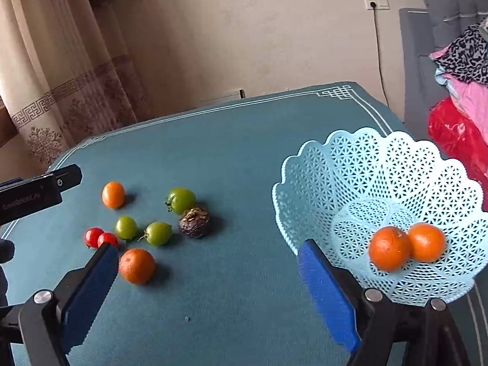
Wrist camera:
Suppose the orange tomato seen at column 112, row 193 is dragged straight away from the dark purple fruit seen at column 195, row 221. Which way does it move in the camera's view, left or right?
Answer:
Left
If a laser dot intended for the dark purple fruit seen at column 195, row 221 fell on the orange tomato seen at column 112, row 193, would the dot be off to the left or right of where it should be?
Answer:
Left
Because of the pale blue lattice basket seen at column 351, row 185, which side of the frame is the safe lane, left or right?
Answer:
Left
